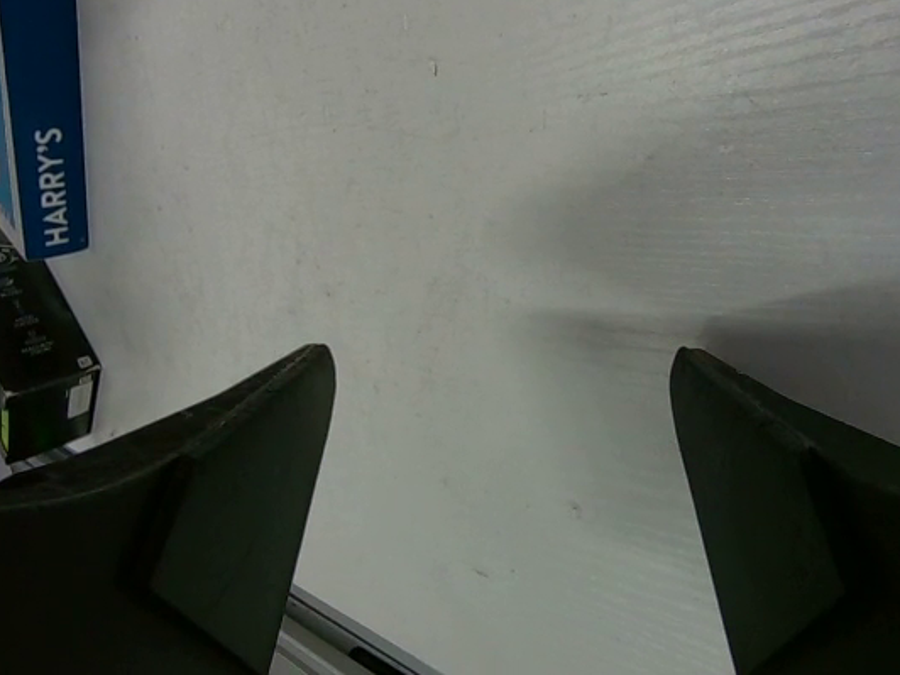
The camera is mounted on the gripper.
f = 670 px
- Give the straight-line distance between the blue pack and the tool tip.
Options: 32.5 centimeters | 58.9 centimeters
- 32.5 centimeters
